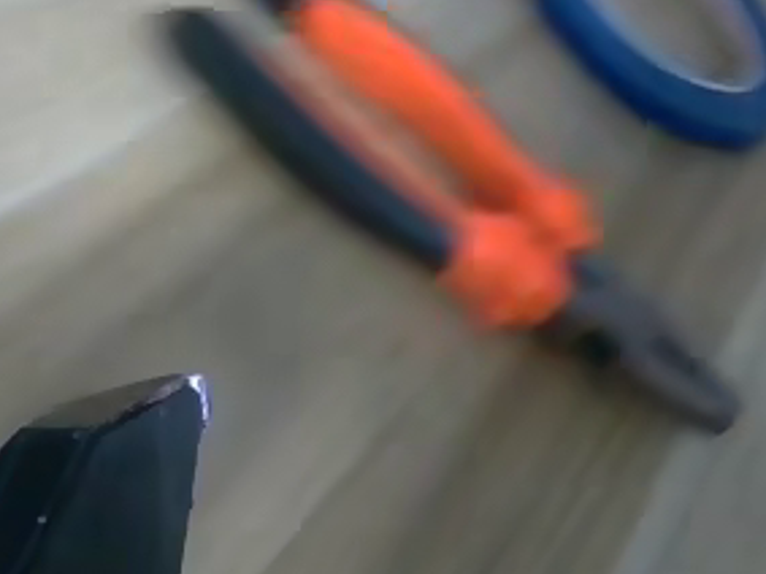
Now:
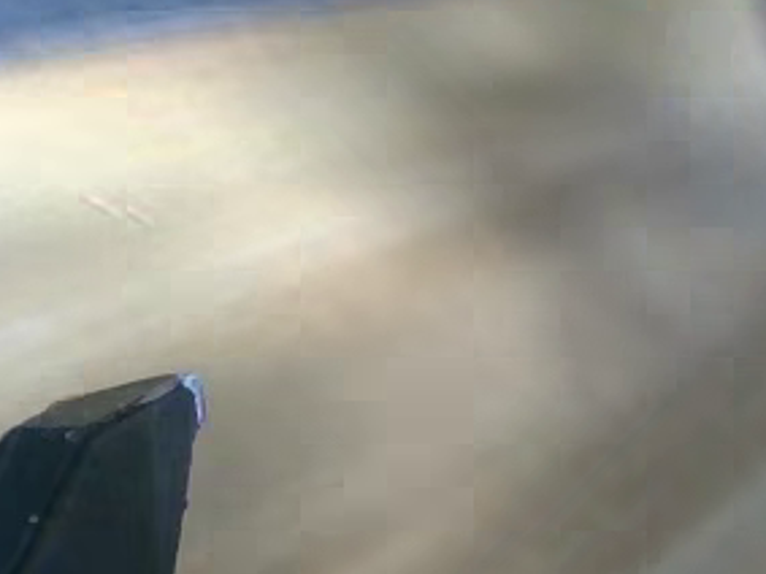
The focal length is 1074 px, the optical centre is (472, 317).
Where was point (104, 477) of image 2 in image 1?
on the gripper
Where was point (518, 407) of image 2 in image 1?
[248, 512]
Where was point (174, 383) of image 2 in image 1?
on the gripper
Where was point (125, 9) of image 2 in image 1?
out of view
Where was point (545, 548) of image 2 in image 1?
out of view
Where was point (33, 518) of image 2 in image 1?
on the gripper
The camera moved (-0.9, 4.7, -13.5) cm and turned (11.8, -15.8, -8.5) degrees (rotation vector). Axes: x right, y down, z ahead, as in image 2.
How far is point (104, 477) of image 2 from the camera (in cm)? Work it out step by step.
Match in image 1: it moves with the camera, so can't triangulate
Depth ≈ 8.0 cm
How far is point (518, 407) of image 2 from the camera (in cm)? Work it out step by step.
Match in image 1: (248, 512)
Lens distortion: small
Without the rotation = (248, 512) rotated by (-11.8, 15.8, 8.5) degrees = (499, 731)
Shift in y = 731 - 407 = 324 px
Pixels from centre = 731 - 317 = 414 px
Depth = (focal length · move down - pixels from centre · move ahead) / shift = (1074 · 4.7 - 414 · (-13.5)) / 324 = (5047.8 - (-5589)) / 324 = 10636.8 / 324 = 32.8 cm
